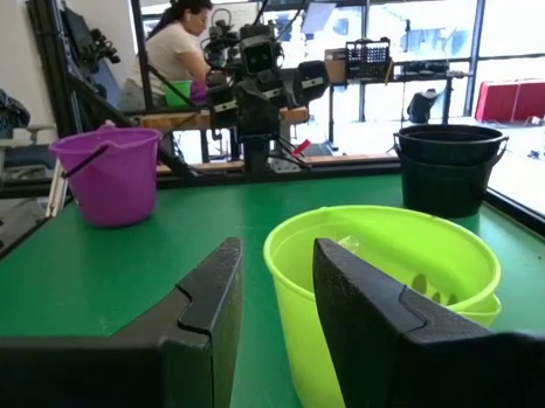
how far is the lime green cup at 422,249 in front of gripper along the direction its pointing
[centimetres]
roughly 17.1 centimetres

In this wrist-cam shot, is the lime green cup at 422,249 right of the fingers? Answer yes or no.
yes

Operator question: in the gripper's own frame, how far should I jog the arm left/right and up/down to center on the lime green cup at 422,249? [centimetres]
right by 12.6 centimetres, down by 9.0 centimetres

